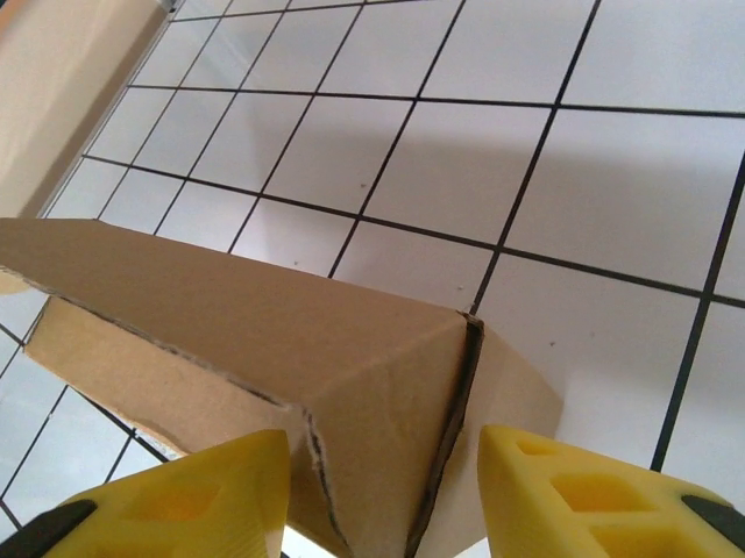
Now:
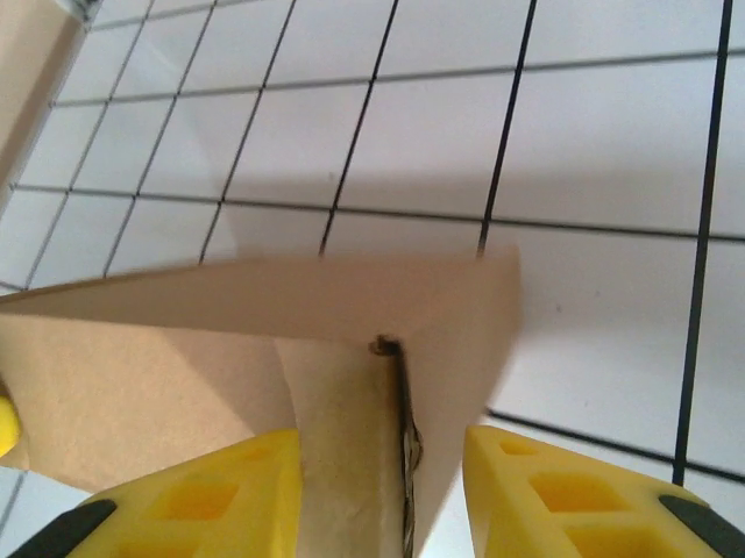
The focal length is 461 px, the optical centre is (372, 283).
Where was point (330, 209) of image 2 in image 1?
[355, 217]
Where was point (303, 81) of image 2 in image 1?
[352, 92]
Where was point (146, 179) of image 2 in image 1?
[197, 165]
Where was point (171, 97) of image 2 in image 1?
[233, 91]
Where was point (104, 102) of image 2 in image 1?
[174, 88]
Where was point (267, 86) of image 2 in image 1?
[319, 93]
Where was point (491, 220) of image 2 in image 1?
[503, 250]
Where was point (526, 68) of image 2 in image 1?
[563, 107]
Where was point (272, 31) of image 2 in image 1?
[333, 42]
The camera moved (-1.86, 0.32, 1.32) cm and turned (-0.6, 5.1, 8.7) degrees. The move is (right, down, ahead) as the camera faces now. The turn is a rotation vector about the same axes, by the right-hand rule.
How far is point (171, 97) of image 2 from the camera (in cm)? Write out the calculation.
In image 1: (233, 91)
Lens distortion: small
Corrected for the turn = (233, 91) rotated by (0.6, -5.1, -8.7) degrees = (157, 106)
Disparity in x = 157 − 171 = -14 px
Pixels from centre = 157 − 372 = -215 px
Depth = (focal length × move right − pixels from centre × move ahead) ÷ disparity = (461 × (-1.86) − (-215) × 1.32) ÷ (-14) = (-857.46 − (-283.8)) ÷ (-14) = -573.66 ÷ (-14) = 41.0 cm
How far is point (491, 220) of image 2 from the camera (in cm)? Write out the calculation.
In image 1: (503, 250)
Lens distortion: small
Corrected for the turn = (503, 250) rotated by (0.6, -5.1, -8.7) degrees = (453, 230)
Disparity in x = 453 − 491 = -38 px
Pixels from centre = 453 − 372 = 81 px
Depth = (focal length × move right − pixels from centre × move ahead) ÷ disparity = (461 × (-1.86) − 81 × 1.32) ÷ (-38) = (-857.46 − 106.92) ÷ (-38) = -964.38 ÷ (-38) = 25.4 cm
